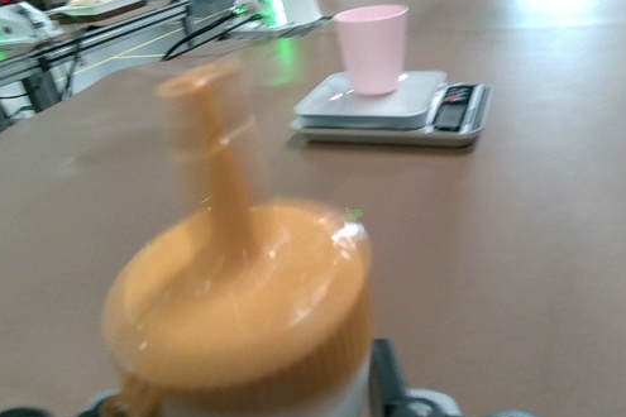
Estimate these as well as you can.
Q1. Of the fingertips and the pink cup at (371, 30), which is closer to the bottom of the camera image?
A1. the fingertips

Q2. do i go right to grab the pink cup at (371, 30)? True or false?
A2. true

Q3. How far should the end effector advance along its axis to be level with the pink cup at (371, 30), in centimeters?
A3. about 34.7 cm

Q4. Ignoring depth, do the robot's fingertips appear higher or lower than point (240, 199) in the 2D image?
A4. lower

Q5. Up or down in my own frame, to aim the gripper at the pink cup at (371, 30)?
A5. up

